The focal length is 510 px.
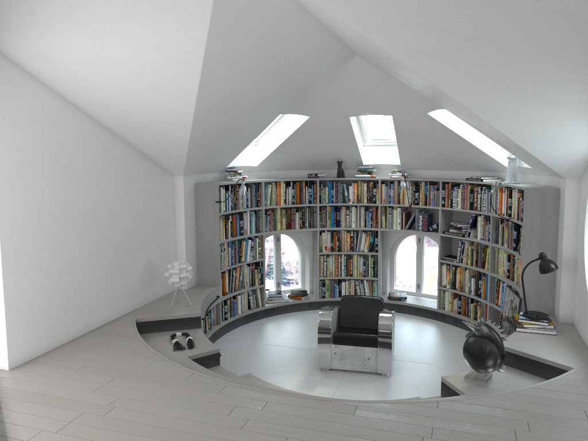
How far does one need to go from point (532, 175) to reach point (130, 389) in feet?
16.5

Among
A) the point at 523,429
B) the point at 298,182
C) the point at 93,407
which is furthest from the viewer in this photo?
the point at 298,182

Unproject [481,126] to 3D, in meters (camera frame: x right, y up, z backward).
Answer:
(1.83, 0.77, -4.97)

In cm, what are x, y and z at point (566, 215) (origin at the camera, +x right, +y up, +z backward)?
(274, -10, -511)

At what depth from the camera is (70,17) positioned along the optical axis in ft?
11.3

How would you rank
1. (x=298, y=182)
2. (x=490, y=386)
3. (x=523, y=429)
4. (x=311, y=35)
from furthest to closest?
(x=298, y=182) > (x=311, y=35) > (x=490, y=386) > (x=523, y=429)

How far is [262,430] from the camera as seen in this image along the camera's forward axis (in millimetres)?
3240

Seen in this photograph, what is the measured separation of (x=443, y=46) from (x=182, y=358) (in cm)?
354

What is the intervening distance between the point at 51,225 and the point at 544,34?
4.14 meters

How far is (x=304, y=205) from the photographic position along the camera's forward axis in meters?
7.73

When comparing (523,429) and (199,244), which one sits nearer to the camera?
(523,429)

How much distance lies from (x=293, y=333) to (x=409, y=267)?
24011mm

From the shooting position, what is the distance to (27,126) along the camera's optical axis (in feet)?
14.1

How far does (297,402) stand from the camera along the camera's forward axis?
142 inches

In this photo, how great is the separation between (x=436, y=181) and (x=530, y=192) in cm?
219

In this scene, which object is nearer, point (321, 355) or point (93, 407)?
point (93, 407)

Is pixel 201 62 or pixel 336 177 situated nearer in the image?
pixel 201 62

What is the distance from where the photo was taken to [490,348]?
4.11 m

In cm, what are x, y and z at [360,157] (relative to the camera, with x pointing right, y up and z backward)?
(102, 73, -775)

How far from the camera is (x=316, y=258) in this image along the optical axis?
7.93 m

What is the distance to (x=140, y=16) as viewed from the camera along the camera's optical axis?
3349 mm

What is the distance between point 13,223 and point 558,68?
4250mm

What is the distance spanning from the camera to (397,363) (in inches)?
233
